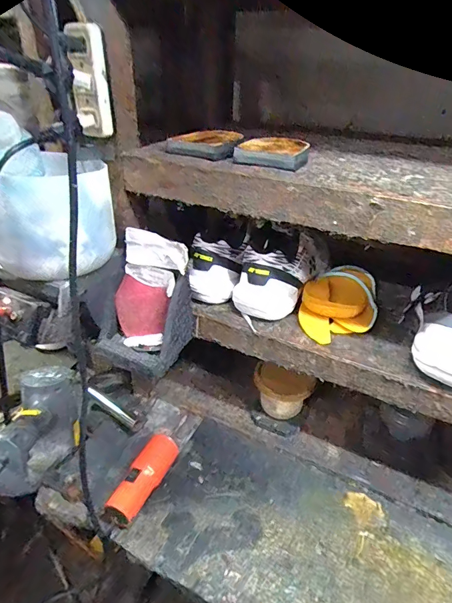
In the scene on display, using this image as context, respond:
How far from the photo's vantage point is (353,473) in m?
0.57

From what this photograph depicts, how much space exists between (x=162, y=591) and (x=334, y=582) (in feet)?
2.28

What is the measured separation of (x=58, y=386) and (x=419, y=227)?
0.52 m

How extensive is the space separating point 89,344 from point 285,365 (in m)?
0.28

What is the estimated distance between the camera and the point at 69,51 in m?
0.41

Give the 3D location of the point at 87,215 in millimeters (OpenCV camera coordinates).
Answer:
(-155, -96, 441)

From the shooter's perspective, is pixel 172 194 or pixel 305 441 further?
pixel 305 441

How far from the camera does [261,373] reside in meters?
0.63

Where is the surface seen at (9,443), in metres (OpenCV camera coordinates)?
(-0.248, 0.162, 0.448)

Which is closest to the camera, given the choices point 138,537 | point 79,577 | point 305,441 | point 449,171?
point 449,171

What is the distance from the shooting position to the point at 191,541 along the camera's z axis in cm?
49.4

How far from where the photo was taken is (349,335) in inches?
20.34

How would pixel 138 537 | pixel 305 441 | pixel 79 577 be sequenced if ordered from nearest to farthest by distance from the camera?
1. pixel 138 537
2. pixel 305 441
3. pixel 79 577

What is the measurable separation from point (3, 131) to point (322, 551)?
0.58 metres

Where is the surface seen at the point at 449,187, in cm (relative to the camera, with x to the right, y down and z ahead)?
(22.3, -11.3, 39.2)

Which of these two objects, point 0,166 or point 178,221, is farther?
point 178,221

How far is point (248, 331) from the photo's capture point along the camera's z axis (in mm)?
523

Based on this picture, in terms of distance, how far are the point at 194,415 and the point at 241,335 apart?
0.697ft

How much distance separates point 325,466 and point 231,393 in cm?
19.7

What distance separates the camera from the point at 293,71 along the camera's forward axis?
69.3cm

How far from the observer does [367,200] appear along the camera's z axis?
37.4 cm

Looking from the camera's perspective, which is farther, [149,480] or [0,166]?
[149,480]

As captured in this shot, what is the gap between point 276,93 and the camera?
0.73 metres
